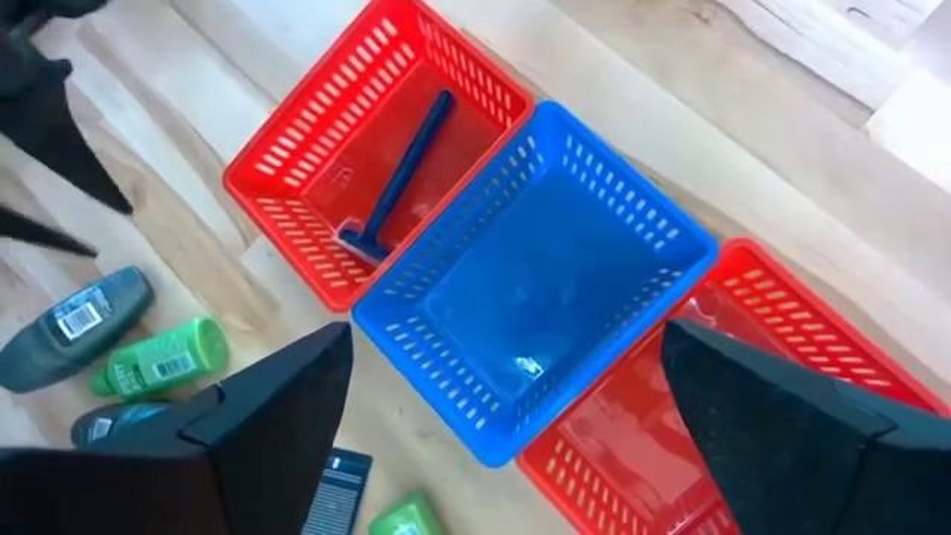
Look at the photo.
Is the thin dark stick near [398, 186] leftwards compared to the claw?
Yep.

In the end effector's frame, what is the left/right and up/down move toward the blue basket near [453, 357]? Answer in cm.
2.3 cm left / 9.8 cm down.

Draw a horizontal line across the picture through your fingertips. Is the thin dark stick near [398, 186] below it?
Nope.

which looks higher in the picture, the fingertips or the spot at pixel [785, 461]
The fingertips.

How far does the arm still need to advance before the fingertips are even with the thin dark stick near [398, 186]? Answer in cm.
Around 20.1 cm.

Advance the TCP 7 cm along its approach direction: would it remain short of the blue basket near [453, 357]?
Yep.

